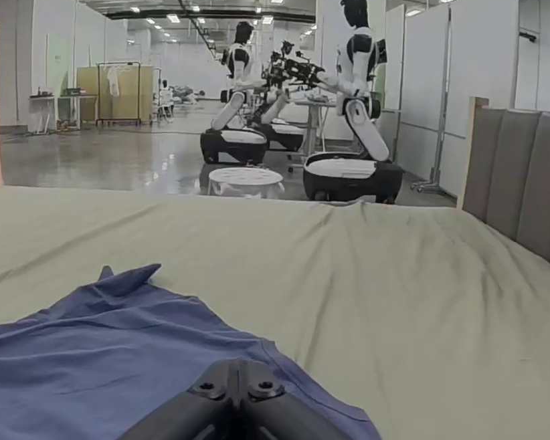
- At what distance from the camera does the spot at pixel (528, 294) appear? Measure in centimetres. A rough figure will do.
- 62cm
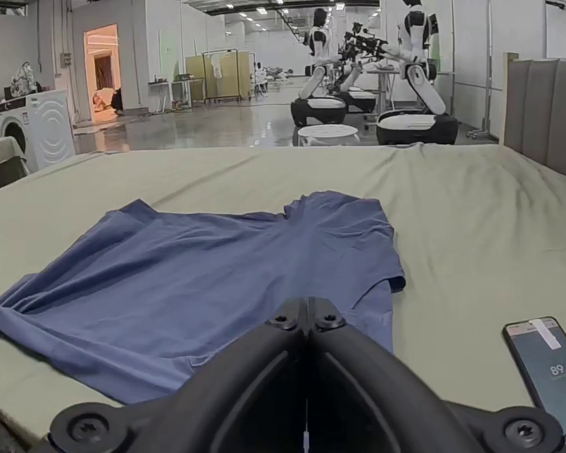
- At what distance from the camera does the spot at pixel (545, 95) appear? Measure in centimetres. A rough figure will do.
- 69cm
